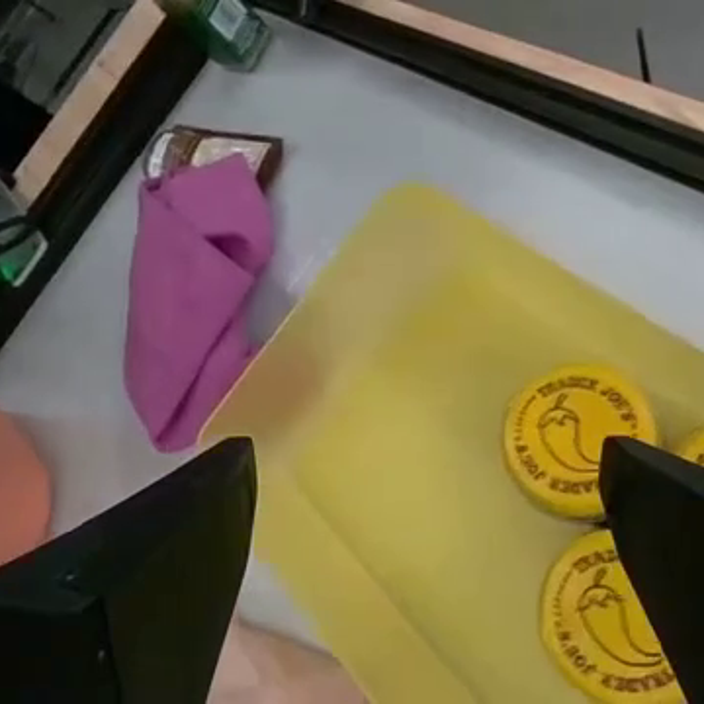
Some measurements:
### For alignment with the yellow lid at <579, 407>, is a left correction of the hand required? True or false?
false

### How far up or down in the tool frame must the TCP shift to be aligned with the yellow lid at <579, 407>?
down 3.0cm

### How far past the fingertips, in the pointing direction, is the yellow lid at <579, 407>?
8.6cm

